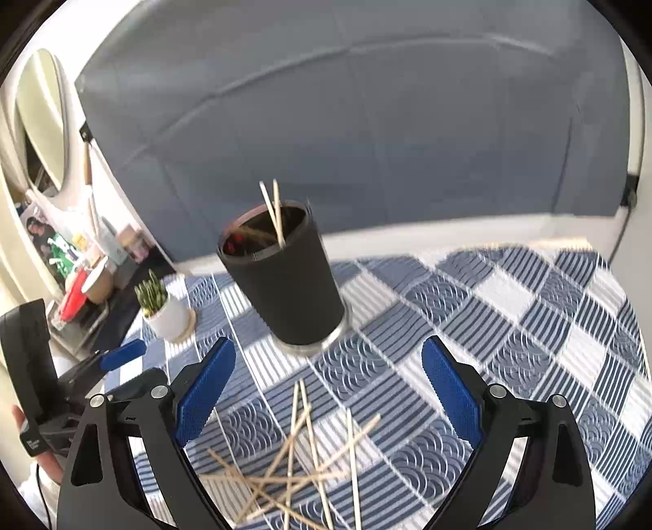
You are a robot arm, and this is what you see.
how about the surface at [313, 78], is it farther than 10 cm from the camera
Yep.
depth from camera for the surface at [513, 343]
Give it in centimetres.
Around 23.0 cm.
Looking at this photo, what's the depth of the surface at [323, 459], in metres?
Around 0.209 m.
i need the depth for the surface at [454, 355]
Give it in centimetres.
Around 25.1 cm.
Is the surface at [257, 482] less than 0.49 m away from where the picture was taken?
Yep.
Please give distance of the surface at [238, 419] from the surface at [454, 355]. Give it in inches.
Around 10.9 in.
